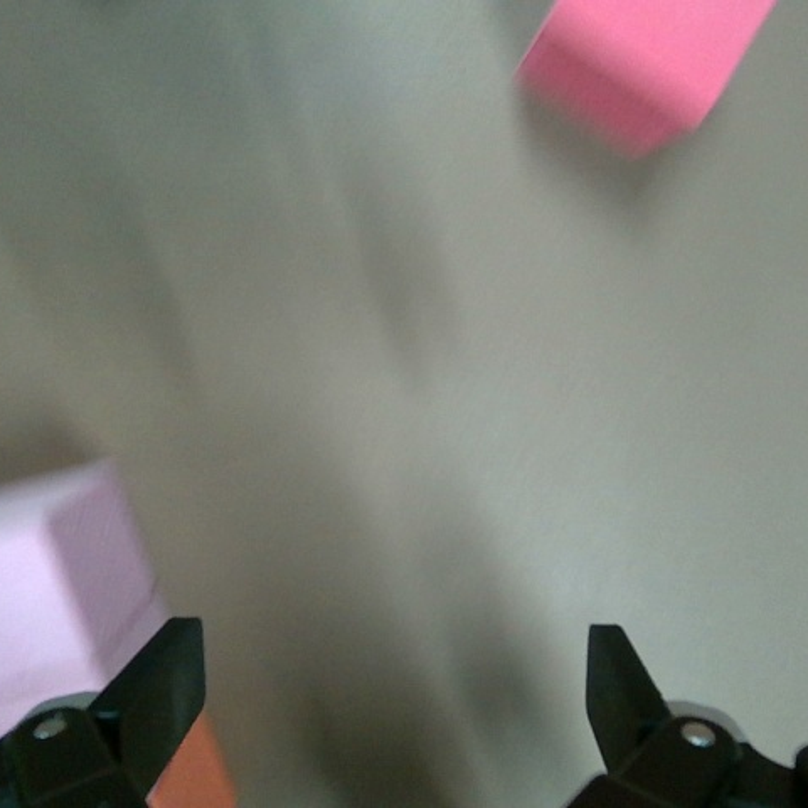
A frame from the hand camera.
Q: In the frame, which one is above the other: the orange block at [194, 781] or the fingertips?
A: the fingertips
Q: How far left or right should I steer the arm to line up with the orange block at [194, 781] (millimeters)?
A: left: 100
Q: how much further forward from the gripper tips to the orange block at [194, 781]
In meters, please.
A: 0.118
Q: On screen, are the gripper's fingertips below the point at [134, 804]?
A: no
